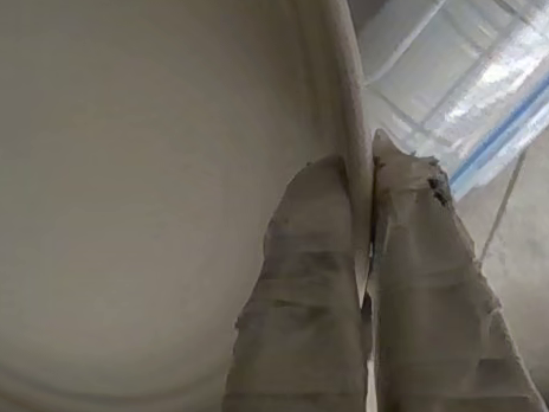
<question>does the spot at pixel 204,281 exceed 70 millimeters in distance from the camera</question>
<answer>yes</answer>
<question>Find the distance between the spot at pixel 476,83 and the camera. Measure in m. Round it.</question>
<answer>It's about 0.35 meters away.</answer>
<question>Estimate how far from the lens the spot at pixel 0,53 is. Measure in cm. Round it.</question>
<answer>Maybe 18 centimeters.</answer>
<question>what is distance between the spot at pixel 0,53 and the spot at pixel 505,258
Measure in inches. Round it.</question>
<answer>Close to 23 inches.</answer>
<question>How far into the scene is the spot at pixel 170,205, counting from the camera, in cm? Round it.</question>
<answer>It's about 17 centimeters away.</answer>
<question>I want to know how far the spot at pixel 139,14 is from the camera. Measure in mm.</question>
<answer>Estimated at 158 millimeters.</answer>
